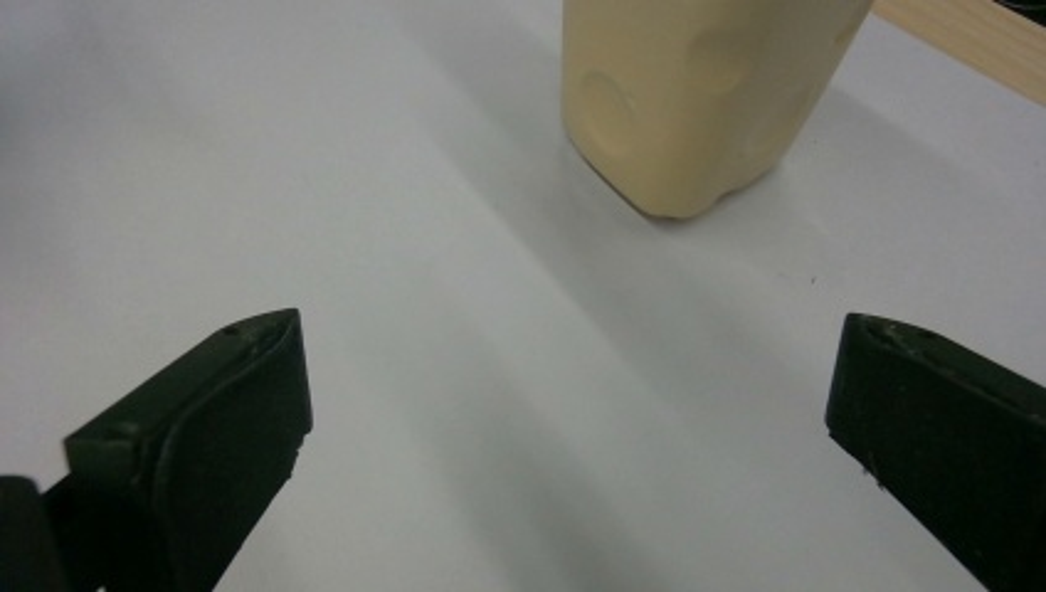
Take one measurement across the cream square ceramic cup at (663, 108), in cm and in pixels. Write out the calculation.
Physical size: about 9.5 cm
Opposite edges: (563, 108), (810, 108)
Apparent size = 810 - 563 = 247 px
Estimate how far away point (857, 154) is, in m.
0.242
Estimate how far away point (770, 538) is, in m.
0.169
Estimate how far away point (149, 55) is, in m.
0.296
